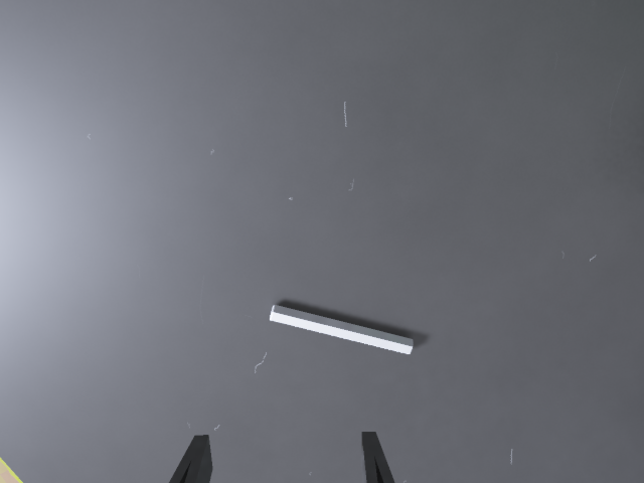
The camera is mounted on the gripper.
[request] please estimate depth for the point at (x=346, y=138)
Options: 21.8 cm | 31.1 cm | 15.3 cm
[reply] 21.8 cm
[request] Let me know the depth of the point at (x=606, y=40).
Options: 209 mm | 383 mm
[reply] 209 mm
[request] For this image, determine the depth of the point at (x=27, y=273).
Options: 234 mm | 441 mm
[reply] 234 mm
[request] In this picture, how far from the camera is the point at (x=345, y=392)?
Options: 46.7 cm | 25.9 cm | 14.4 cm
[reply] 25.9 cm
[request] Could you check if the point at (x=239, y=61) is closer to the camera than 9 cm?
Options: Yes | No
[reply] No
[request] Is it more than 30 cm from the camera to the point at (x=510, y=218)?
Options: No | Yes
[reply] No
